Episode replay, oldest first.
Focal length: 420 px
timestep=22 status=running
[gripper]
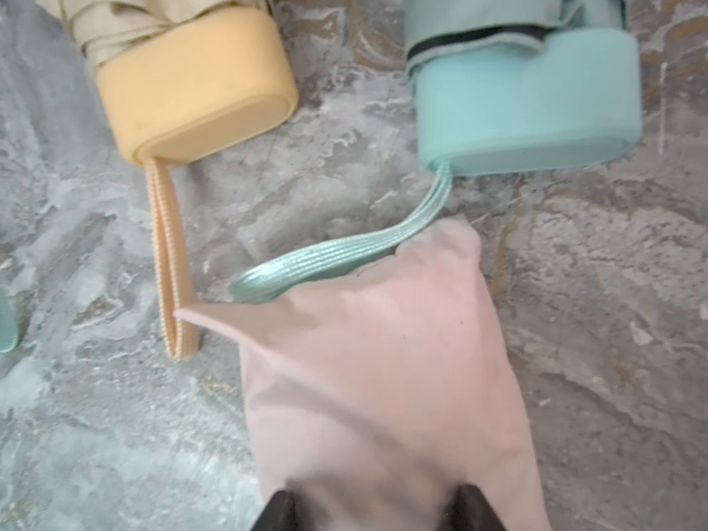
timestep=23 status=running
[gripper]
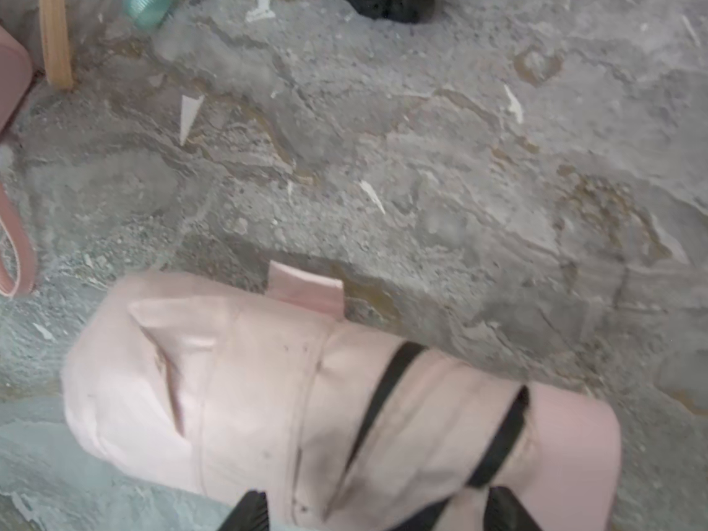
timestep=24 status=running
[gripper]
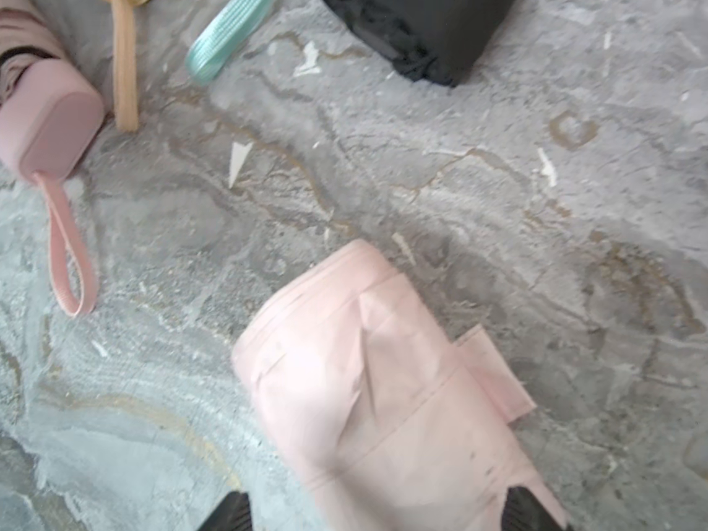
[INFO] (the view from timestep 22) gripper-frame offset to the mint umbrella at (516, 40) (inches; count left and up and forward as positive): [-1.2, 3.6, 1.8]
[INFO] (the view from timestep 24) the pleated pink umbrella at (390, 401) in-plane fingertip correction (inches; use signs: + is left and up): [-0.1, 0.3]
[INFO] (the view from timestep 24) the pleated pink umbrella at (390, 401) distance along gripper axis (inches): 1.0
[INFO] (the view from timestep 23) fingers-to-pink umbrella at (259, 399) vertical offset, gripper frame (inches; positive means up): 0.4
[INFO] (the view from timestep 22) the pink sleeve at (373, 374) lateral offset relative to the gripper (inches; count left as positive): 0.1
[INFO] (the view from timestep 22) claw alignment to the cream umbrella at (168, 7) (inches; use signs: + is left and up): [2.3, 3.9]
